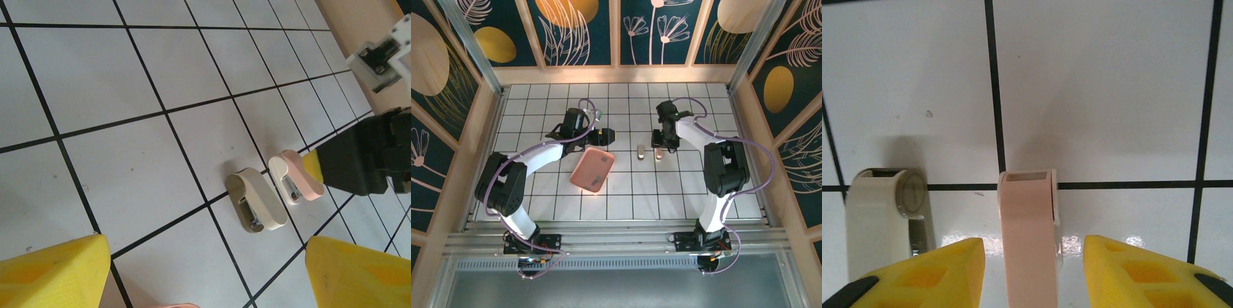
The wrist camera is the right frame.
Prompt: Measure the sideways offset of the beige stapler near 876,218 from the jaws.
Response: 7.1 cm left

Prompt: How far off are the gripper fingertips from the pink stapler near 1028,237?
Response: 1.3 cm

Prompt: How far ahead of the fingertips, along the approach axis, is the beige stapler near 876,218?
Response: 2.3 cm

